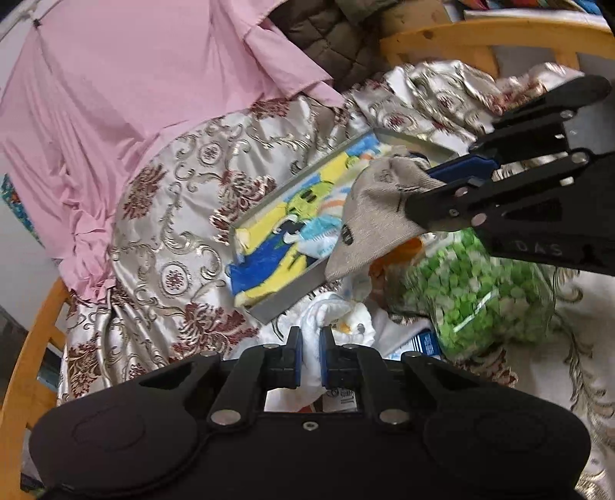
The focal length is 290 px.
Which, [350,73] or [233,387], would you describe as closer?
[233,387]

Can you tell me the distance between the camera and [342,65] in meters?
0.618

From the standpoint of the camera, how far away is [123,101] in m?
0.686

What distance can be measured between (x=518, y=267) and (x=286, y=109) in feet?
1.966

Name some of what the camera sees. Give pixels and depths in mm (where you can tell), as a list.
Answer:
- pouch (373, 215)
- bright cartoon towel (277, 262): 441 mm
- grey box (285, 304): 363 mm

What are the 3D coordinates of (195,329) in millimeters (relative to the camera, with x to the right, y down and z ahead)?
(-178, 99, 410)

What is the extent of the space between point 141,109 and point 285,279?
809 mm

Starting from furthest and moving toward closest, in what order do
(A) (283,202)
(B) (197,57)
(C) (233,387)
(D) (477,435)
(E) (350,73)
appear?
(B) (197,57)
(E) (350,73)
(A) (283,202)
(C) (233,387)
(D) (477,435)

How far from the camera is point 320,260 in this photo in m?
0.343

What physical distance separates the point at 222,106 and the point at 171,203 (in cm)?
48.5

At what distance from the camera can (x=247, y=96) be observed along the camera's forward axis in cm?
82.2

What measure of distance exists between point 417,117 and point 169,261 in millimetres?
533

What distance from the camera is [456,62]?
390 millimetres

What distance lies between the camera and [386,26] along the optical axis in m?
0.514

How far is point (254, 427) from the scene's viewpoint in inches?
2.25

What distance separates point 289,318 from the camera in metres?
0.359

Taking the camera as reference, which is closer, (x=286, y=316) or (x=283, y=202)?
(x=286, y=316)

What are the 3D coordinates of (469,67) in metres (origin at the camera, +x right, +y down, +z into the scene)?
(0.298, -0.370, 0.382)
